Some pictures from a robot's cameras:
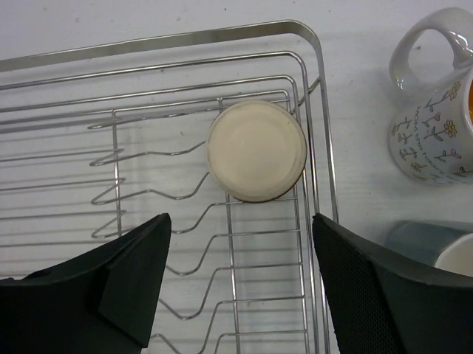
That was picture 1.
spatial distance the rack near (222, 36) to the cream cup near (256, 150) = 0.084 m
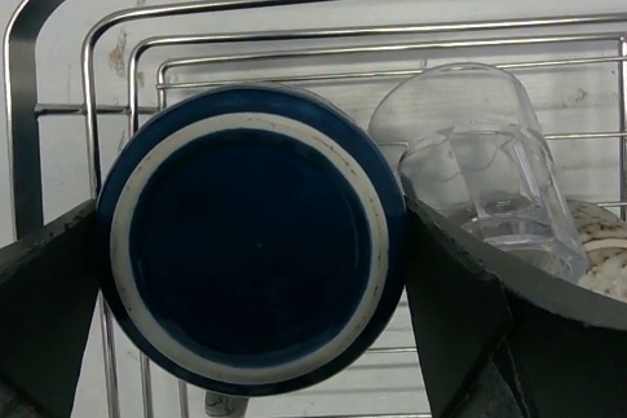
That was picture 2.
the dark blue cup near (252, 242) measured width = 0.080 m
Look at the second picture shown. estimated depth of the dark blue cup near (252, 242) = 0.128 m
